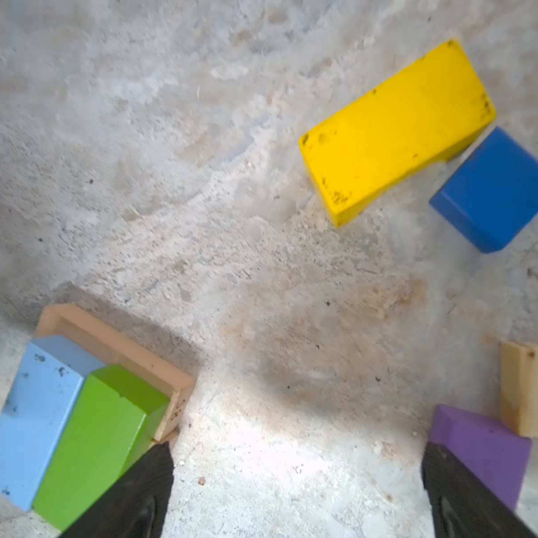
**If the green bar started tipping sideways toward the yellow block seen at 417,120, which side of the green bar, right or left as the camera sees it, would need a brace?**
Right

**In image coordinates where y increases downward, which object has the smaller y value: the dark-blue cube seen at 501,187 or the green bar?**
The dark-blue cube

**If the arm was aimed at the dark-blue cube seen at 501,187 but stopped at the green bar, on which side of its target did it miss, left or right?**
Left

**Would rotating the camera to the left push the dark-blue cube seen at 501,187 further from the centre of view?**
Yes

